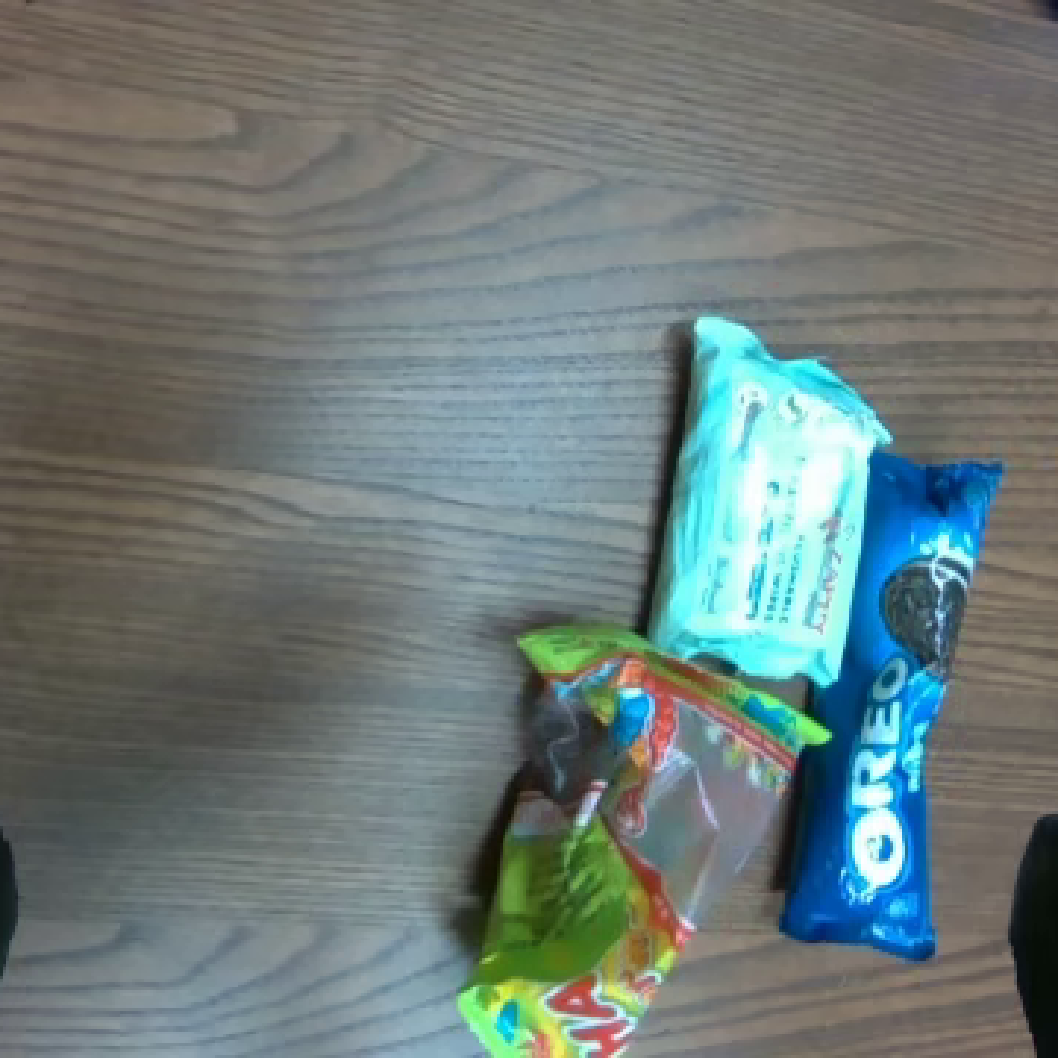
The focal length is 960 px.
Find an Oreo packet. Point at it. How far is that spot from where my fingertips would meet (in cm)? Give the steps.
Where the fingertips would meet: pixel (491, 869), depth ~ 9.5 cm
Oreo packet: pixel (859, 871), depth ~ 35.2 cm
Forward = object depth - fingertip depth = 35.2 - 9.5 = 25.7 cm
Right of the fingertips ~ 13.4 cm
Down from the fingertips ~ 9.2 cm
Straight-line distance = sqrt(forward**2 + right**2 + down**2) = sqrt(25.7**2 + 13.4**2 + 9.2**2) = 30.4 cm
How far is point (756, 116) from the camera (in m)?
0.361
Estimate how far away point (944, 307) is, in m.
0.381
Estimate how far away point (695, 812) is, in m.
0.312
